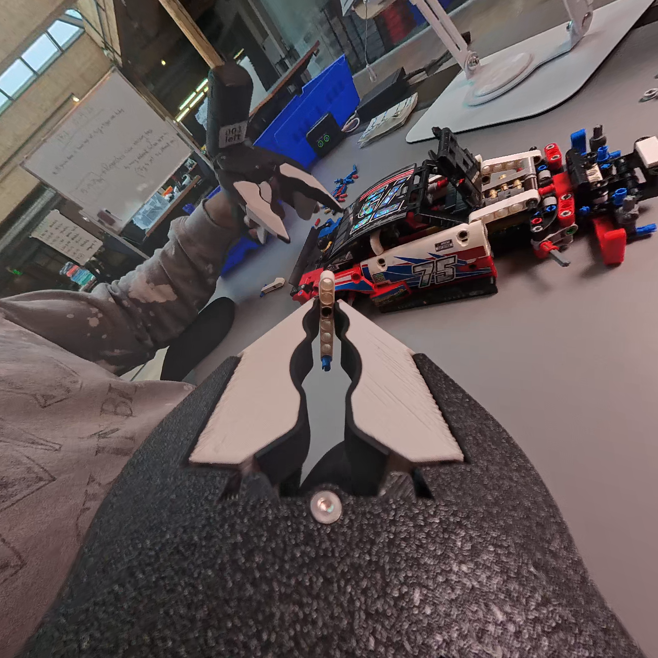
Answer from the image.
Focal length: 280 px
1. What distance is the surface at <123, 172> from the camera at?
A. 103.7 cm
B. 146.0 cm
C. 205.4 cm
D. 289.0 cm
C.
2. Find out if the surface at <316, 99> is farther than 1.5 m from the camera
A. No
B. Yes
A.
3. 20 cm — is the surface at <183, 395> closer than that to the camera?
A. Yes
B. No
B.
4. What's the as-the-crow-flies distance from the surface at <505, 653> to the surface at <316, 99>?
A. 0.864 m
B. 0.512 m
A.
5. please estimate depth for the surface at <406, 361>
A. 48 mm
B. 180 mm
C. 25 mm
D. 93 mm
D.
